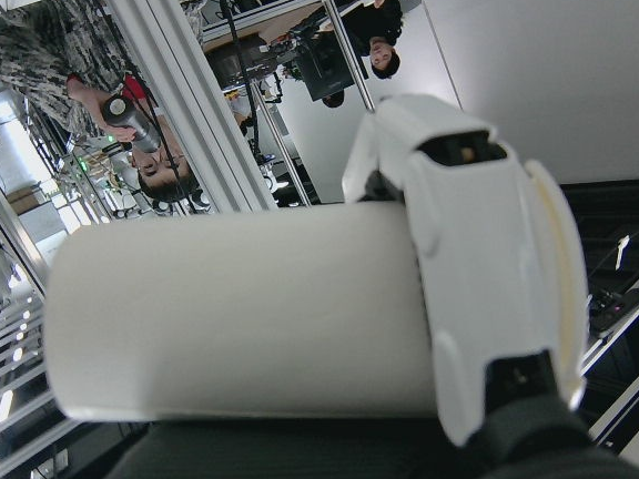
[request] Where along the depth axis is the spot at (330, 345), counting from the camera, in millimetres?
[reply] 103 millimetres
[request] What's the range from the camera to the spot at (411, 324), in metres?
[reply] 0.102 metres
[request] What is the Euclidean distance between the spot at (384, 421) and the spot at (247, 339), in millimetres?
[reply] 33 millimetres
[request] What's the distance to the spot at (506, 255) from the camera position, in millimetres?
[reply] 82 millimetres
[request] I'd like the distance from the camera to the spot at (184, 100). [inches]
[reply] 20.3 inches
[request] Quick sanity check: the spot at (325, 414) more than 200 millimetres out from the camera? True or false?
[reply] false
